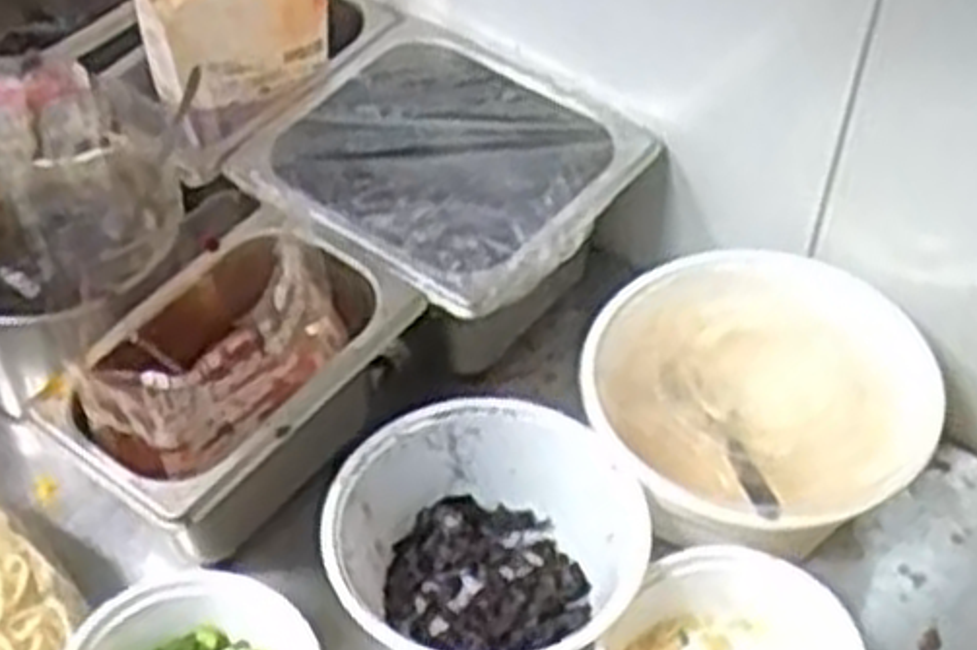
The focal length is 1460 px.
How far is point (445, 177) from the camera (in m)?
0.729
